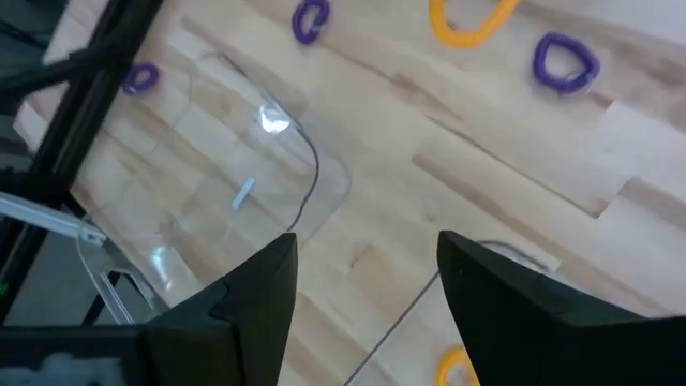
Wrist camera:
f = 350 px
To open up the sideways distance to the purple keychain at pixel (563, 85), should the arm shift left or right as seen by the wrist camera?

left

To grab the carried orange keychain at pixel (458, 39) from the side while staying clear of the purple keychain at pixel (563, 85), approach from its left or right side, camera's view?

left

